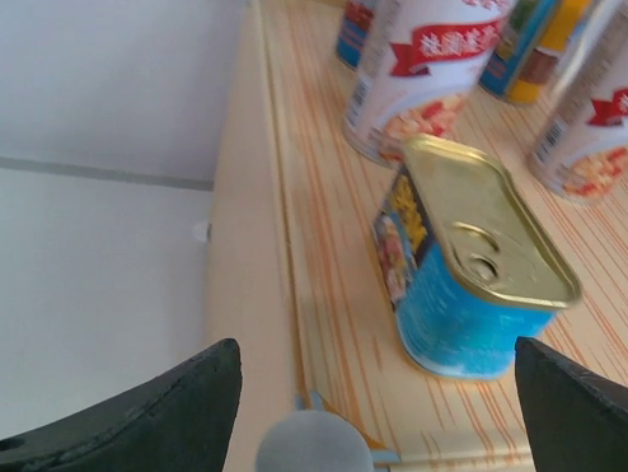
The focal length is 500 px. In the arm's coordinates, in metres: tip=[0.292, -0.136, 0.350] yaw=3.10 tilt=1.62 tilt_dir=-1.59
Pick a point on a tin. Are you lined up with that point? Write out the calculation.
Tin: pixel (477, 277)
Where the gripper would land, going straight down: (345, 398)
Gap right in the image ~ 0.028 m
Gap up in the image ~ 0.025 m
Image right, in the arm's axes = (cos(yaw), sin(yaw)) = (cos(3.10), sin(3.10)) = (-0.999, 0.042)
Image up, in the arm's axes = (-sin(yaw), cos(yaw)) = (-0.042, -0.999)
Move = gap right * image right + gap up * image up = 0.028 * (-0.999, 0.042) + 0.025 * (-0.042, -0.999) = (-0.029, -0.024) m
New position = tip + move = (0.292, -0.136) + (-0.029, -0.024) = (0.263, -0.160) m
Length of the move = sqrt((-0.029)**2 + (-0.024)**2) = 0.038 m
Lined up (within 0.02 m)? 0.038 >= 0.02, so no
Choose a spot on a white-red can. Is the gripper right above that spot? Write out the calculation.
White-red can: pixel (432, 41)
Where the gripper would land, going straight down: (345, 398)
Gap right in the image ~ 0.014 m
Gap up in the image ~ 0.166 m
Image right, in the arm's axes = (cos(yaw), sin(yaw)) = (cos(3.10), sin(3.10)) = (-0.999, 0.042)
Image up, in the arm's axes = (-sin(yaw), cos(yaw)) = (-0.042, -0.999)
Move = gap right * image right + gap up * image up = 0.014 * (-0.999, 0.042) + 0.166 * (-0.042, -0.999) = (-0.021, -0.165) m
New position = tip + move = (0.292, -0.136) + (-0.021, -0.165) = (0.271, -0.301) m
Length of the move = sqrt((-0.021)**2 + (-0.165)**2) = 0.166 m
Lined up (within 0.02 m)? 0.166 >= 0.02, so no
